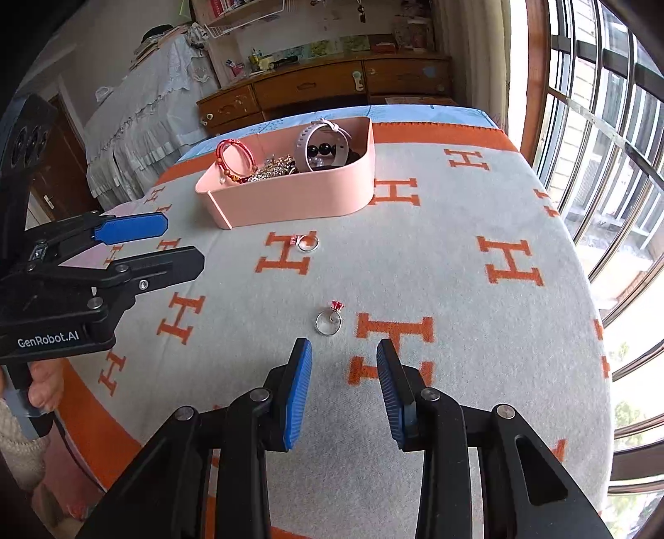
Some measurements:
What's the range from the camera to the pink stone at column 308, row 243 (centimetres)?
Its depth is about 20.4 centimetres.
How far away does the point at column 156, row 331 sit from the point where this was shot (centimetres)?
Roughly 18.2 centimetres.
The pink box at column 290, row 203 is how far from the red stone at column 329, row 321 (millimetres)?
About 111 millimetres, straight-line.
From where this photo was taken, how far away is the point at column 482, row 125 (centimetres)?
About 30.3 centimetres from the camera.
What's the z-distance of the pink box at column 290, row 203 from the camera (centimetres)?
20.8 centimetres.
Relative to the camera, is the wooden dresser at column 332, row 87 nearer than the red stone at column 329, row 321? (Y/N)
N
